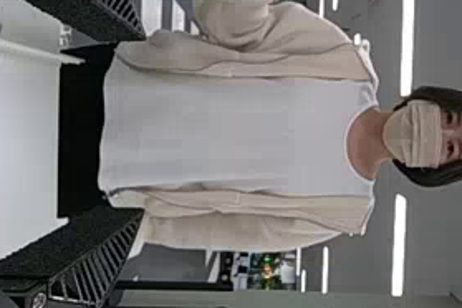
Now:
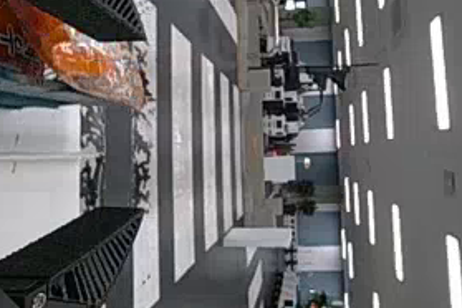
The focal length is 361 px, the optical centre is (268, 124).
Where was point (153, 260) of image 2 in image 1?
hidden
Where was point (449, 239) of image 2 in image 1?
[398, 198]
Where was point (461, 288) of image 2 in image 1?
[403, 243]
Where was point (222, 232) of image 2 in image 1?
hidden
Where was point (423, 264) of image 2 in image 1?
[372, 221]
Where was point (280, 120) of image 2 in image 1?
hidden
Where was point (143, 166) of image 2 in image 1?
hidden
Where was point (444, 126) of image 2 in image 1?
[406, 93]
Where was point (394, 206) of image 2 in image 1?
hidden
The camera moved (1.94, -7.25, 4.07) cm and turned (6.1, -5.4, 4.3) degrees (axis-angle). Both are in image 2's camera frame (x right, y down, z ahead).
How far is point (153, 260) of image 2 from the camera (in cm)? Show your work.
Match in image 1: hidden, so can't triangulate
Estimated depth ~ 261.0 cm
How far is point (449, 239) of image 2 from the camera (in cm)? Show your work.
Match in image 1: (398, 198)
Lens distortion: small
With the camera's turn undone = (398, 198) rotated by (-6.1, 5.4, -4.3) degrees = (449, 231)
Parallax in y = 231 - 239 = -8 px, too small to triangulate
Estimated depth ~ 385.9 cm
